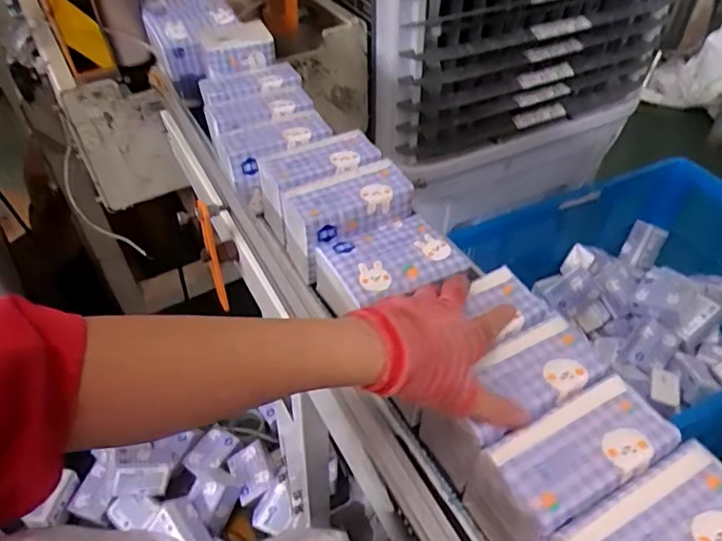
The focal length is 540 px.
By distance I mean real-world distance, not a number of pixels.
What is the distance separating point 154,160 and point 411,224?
518mm

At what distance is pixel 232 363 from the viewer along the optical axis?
0.995 feet

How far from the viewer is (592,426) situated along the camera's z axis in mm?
345

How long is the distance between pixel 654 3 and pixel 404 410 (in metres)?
1.068

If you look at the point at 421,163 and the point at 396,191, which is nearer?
the point at 396,191

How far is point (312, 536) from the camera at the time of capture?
0.382 m

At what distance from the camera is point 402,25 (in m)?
0.873

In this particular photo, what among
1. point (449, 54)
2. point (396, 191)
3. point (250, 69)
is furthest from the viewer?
point (449, 54)

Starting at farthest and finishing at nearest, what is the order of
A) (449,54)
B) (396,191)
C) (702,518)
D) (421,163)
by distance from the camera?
(421,163) > (449,54) > (396,191) > (702,518)

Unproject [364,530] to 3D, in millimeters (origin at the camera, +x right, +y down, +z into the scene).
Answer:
(8, 544, 1129)

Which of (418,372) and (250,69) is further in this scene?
(250,69)

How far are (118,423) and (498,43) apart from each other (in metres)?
0.891

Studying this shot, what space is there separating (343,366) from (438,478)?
0.166 meters

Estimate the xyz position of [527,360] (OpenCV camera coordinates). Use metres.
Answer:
(0.119, 0.065, 0.384)

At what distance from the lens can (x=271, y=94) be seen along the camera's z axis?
0.671 metres

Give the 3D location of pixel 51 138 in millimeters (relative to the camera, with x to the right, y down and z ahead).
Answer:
(-626, -268, 1107)

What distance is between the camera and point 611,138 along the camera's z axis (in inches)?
50.07

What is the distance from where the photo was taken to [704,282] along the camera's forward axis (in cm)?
135.8

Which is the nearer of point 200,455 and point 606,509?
point 606,509

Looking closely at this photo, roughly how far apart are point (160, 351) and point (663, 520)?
0.298 meters

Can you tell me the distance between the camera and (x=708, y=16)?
2.329 meters

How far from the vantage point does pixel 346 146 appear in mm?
579

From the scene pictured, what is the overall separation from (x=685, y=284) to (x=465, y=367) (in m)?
1.181
